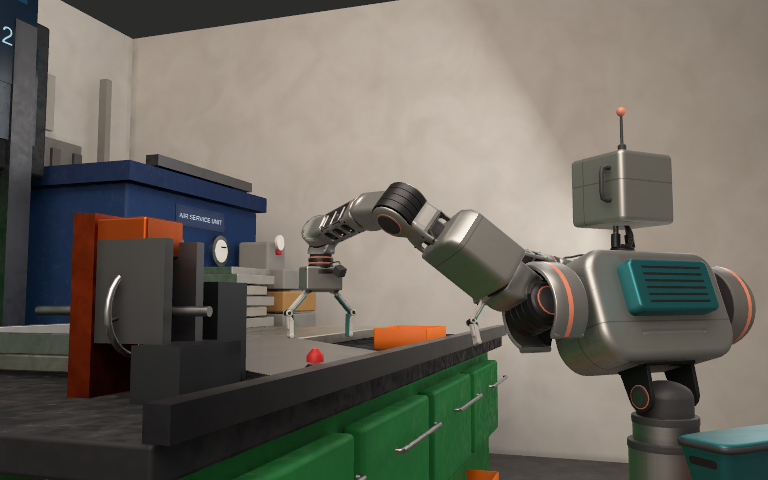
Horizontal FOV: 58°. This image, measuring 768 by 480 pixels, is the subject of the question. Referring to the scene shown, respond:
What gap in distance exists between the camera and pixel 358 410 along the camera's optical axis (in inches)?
80.28

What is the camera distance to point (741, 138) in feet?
14.781

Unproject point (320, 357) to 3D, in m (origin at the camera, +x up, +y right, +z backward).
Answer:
(-0.297, -0.161, -1.743)

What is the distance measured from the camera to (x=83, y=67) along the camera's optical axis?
18.264ft

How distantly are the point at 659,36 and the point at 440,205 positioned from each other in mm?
1900

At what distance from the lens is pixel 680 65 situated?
183.52 inches

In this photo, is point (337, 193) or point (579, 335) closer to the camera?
point (579, 335)

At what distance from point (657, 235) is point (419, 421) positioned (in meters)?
2.908

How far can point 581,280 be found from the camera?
149.9 cm

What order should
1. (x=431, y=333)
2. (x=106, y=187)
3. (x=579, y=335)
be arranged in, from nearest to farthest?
(x=579, y=335) → (x=431, y=333) → (x=106, y=187)

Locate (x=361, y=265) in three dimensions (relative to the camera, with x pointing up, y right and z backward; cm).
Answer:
(-19.6, -17.3, -528.3)

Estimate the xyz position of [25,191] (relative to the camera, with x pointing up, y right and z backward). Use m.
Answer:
(0.238, -1.758, -3.378)

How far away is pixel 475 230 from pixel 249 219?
3.419 m

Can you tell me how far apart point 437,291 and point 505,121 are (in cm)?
133.7

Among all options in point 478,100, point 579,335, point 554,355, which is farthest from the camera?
point 478,100

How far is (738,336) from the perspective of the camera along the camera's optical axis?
1.678 meters

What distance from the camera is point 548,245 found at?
484.6cm

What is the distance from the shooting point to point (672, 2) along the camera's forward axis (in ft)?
15.454

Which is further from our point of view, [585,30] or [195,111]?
[195,111]

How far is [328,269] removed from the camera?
1.730 meters

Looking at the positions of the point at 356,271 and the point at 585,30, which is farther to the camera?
the point at 356,271

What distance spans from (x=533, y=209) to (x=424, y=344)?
2747mm

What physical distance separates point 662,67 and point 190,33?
12.593 feet
